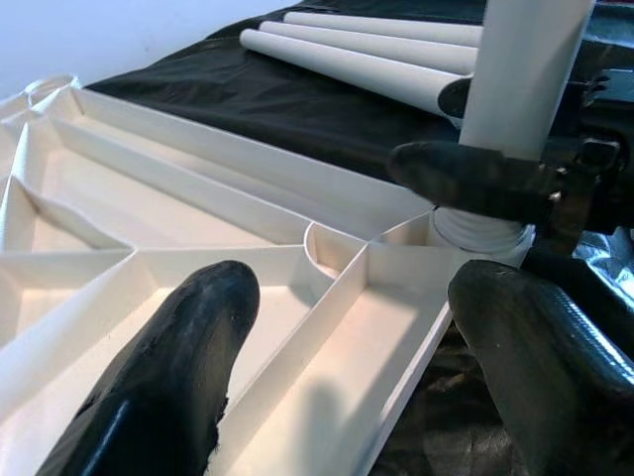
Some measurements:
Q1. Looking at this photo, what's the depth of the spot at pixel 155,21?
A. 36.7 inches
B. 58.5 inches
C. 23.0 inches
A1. C

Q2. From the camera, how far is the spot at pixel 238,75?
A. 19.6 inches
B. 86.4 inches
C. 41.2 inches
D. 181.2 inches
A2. A

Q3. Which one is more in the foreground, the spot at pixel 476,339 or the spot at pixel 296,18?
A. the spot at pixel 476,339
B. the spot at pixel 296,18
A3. A

